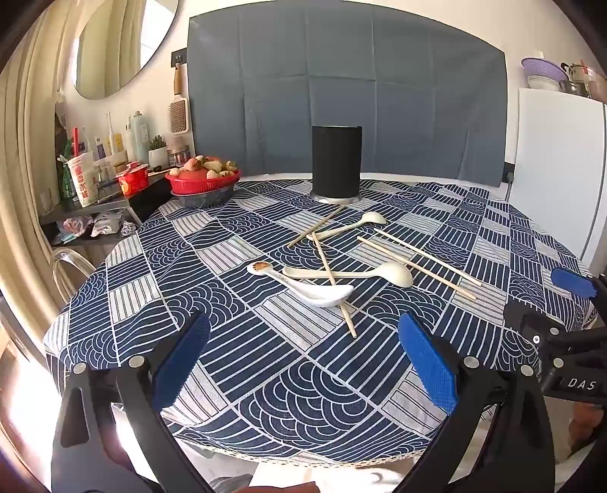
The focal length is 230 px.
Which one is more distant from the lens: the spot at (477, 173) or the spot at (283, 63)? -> spot at (477, 173)
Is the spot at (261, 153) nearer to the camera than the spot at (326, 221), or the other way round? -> spot at (326, 221)
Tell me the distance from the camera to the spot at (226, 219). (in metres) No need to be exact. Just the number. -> 0.41
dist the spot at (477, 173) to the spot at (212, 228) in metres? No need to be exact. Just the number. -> 0.90
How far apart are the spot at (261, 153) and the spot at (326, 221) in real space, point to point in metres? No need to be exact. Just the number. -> 0.40
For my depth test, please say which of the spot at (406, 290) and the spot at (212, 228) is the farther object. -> spot at (212, 228)
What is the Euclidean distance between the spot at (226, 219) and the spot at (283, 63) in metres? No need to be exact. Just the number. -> 0.50
